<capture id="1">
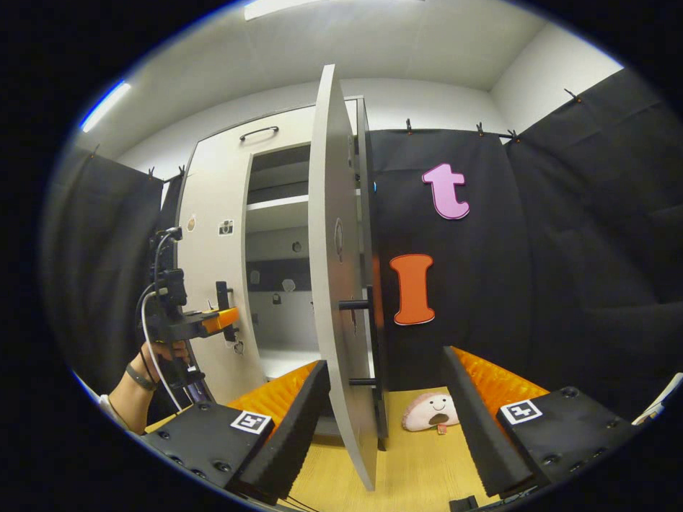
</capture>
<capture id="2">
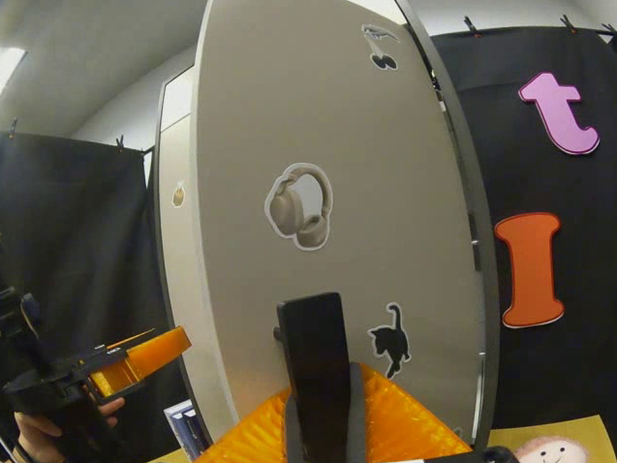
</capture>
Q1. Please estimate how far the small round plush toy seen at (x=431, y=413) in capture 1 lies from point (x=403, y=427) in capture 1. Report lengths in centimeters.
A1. 13.3 cm.

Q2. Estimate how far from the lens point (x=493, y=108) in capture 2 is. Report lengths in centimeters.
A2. 63.0 cm.

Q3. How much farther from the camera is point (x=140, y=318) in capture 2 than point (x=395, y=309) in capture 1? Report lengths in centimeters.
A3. 26.8 cm.

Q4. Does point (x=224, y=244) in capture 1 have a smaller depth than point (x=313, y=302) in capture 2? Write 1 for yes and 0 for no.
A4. 0

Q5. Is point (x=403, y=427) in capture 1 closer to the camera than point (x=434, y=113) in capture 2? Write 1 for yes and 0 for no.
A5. 0

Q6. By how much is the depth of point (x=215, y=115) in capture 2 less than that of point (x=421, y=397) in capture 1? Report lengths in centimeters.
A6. 40.1 cm.

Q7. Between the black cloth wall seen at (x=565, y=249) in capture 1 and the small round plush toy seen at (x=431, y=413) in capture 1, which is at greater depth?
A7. The black cloth wall.

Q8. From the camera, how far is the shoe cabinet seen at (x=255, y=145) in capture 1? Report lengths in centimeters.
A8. 49.6 cm.

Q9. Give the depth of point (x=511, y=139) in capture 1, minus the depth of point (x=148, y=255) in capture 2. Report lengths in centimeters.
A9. -38.9 cm.

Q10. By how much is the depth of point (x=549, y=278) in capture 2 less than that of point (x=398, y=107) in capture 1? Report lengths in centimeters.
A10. 83.7 cm.

